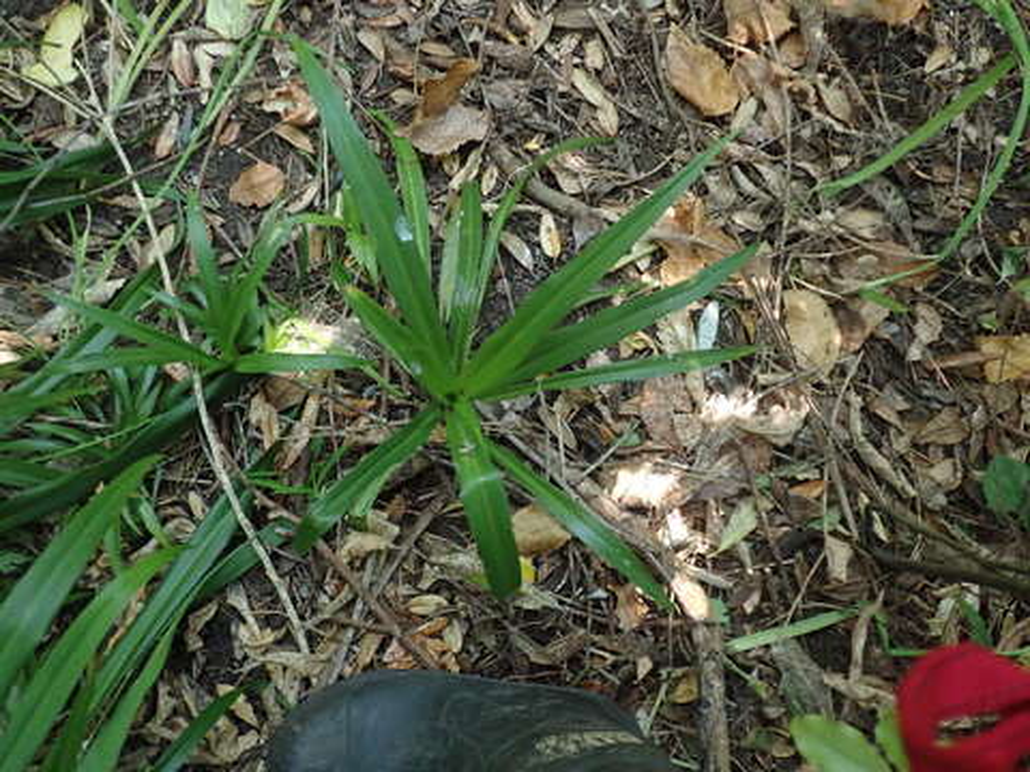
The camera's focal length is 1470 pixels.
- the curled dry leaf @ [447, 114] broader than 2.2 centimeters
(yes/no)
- yes
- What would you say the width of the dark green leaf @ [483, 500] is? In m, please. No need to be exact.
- Around 0.03 meters across.
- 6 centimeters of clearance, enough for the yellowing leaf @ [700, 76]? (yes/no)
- yes
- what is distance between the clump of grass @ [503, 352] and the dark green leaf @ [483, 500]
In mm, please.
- Best guess: 98 millimeters.
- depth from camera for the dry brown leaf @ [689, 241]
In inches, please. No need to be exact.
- 44 inches.
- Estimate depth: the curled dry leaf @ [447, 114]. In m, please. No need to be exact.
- It's about 1.12 meters away.
